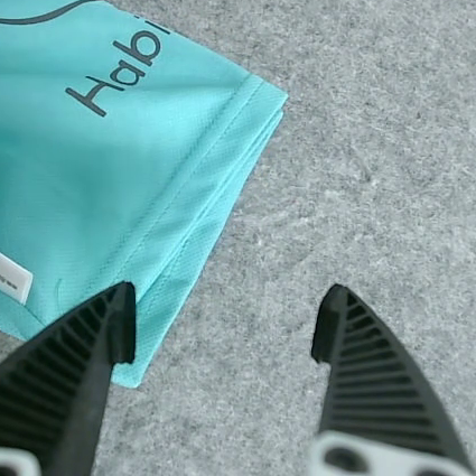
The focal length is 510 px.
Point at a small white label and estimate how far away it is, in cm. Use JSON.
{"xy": [11, 278], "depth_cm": 18.6}
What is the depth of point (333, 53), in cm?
25.5
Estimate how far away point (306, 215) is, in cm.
23.1
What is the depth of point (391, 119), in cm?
25.2
